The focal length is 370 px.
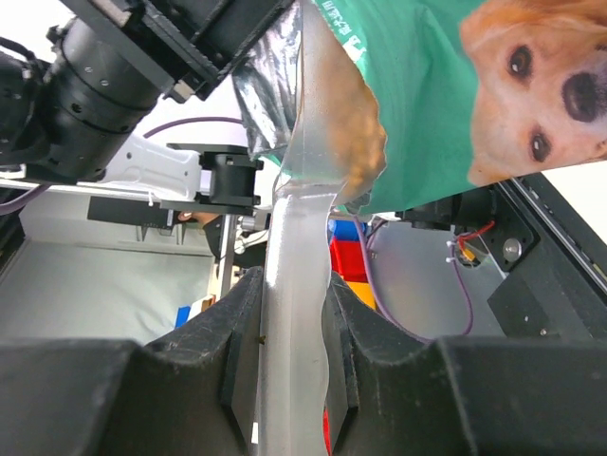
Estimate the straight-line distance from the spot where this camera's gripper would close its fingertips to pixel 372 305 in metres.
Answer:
0.758

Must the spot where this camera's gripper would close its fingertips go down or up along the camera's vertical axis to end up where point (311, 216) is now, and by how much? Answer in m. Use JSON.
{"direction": "up", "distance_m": 0.022}

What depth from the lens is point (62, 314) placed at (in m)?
2.774

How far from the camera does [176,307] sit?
2993 mm

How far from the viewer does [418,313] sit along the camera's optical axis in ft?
2.322

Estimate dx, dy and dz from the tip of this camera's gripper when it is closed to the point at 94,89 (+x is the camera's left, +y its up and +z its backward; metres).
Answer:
(0.117, 0.098, -0.064)

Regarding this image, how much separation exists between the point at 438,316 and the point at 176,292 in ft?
9.076

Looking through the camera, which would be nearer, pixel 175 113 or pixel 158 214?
pixel 175 113

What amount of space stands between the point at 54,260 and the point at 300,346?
3.548 metres

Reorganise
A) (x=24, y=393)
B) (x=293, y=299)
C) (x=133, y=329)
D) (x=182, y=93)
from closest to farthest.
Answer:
(x=24, y=393) < (x=293, y=299) < (x=182, y=93) < (x=133, y=329)

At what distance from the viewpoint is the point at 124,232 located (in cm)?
307.9

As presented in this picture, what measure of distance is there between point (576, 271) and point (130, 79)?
1.495 feet

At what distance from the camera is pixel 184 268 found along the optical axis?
10.565 ft

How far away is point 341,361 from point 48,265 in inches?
140.77

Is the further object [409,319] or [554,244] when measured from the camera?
[409,319]

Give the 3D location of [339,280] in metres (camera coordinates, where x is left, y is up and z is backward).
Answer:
(-0.012, -0.018, -0.124)

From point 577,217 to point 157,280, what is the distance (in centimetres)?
311.5

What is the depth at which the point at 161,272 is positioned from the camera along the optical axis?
3152 mm

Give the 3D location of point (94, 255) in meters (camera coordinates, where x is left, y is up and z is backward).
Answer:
(1.745, -0.239, -3.124)

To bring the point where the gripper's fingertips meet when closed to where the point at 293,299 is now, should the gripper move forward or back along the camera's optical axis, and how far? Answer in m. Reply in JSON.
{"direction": "back", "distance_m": 0.032}

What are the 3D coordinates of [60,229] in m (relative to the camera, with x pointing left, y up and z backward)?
(1.981, -0.022, -3.037)

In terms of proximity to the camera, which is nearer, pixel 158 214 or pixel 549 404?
pixel 549 404

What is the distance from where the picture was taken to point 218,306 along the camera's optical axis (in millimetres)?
98

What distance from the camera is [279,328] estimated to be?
112mm

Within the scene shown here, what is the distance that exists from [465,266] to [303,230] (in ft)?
1.721

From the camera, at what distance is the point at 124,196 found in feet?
2.545

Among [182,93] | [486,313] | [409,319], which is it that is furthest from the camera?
[409,319]
